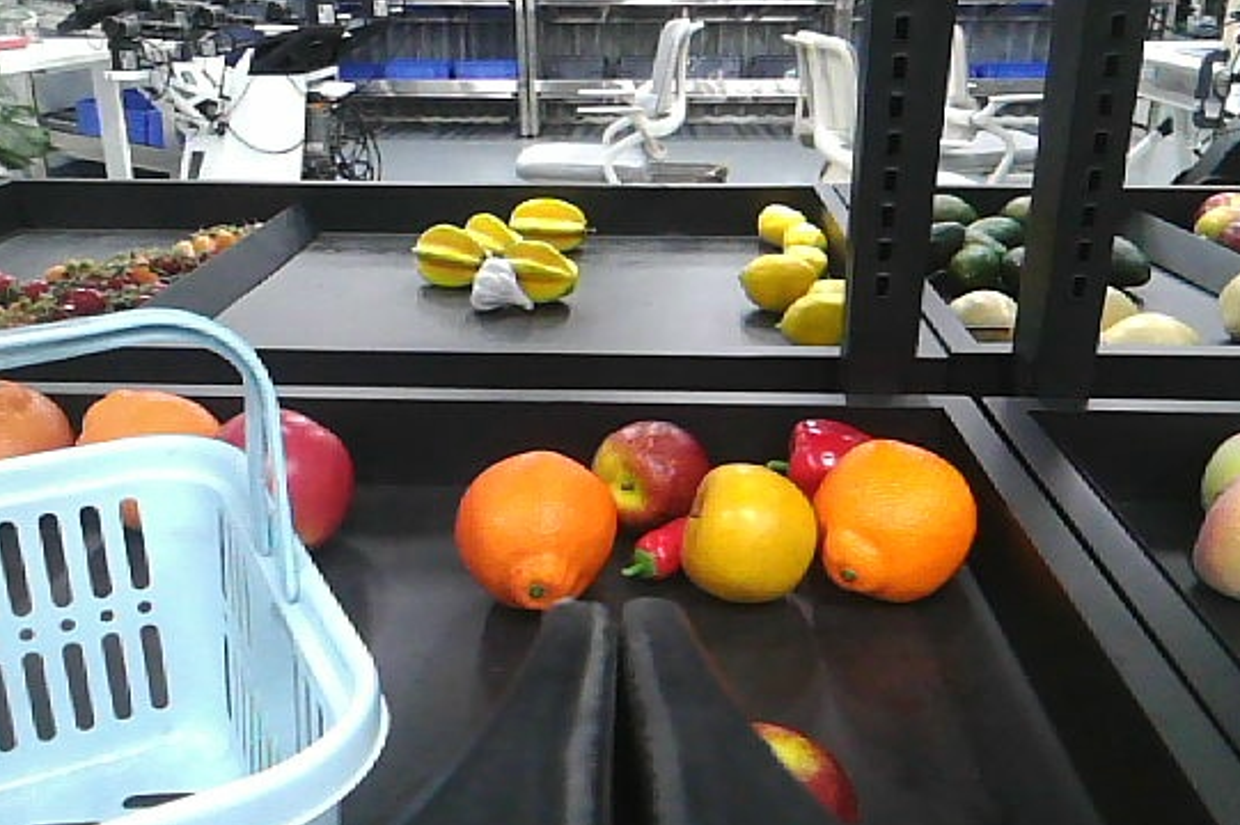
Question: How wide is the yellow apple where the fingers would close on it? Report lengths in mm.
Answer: Close to 72 millimeters.

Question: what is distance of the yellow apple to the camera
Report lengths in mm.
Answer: About 633 millimeters.

